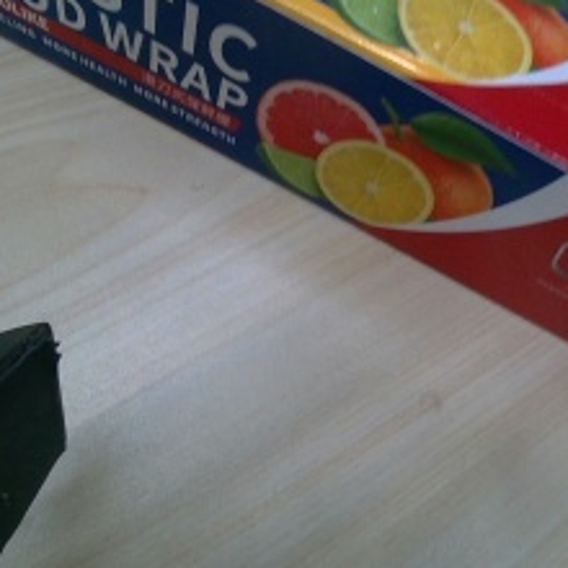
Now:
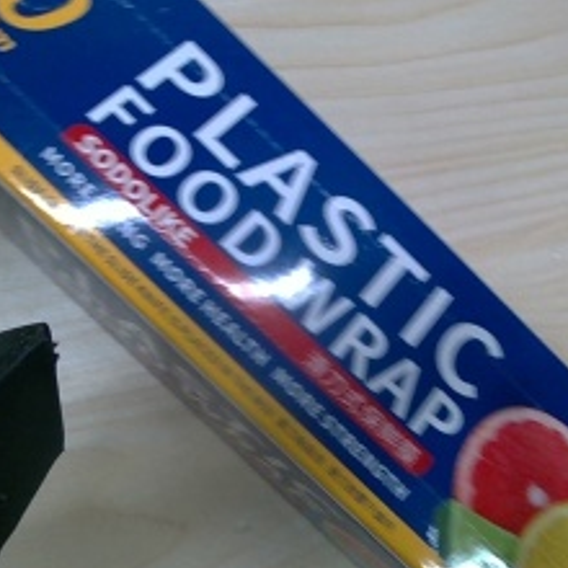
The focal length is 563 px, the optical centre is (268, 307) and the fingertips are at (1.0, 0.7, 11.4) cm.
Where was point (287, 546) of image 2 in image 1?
[242, 195]
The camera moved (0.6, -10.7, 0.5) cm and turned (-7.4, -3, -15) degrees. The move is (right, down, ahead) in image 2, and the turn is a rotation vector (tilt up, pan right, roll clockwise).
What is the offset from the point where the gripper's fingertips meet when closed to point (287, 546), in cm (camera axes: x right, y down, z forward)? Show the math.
Same point in image 1: (242, 195)
Lens distortion: small
With the camera's turn undone = (242, 195) rotated by (7.4, 3, 15) degrees = (311, 119)
Parallax in y = 119 − 546 = -427 px
Pixels from centre = 119 − 307 = -188 px
Depth = (focal length × move down − pixels from centre × move ahead) / parallax = (563 × (-10.7) − (-188) × 0.5) / (-427) = (-6024.1 − (-94)) / (-427) = -5930.1 / (-427) = 13.9 cm
Right of the camera = (x − centre x) × depth / focal length = (287 − 268) × 13.9 / 563 = 0.5 cm
Down from the camera = (y − centre y) × depth / focal length = (546 − 307) × 13.9 / 563 = 5.9 cm
Offset = (right, down, depth) − fingertips = (0.5, 5.9, 13.9) − (1.0, 0.7, 11.4) = (-0.5, 5.2, 2.5) cm
If I closed now, would that point be between the fingertips? no
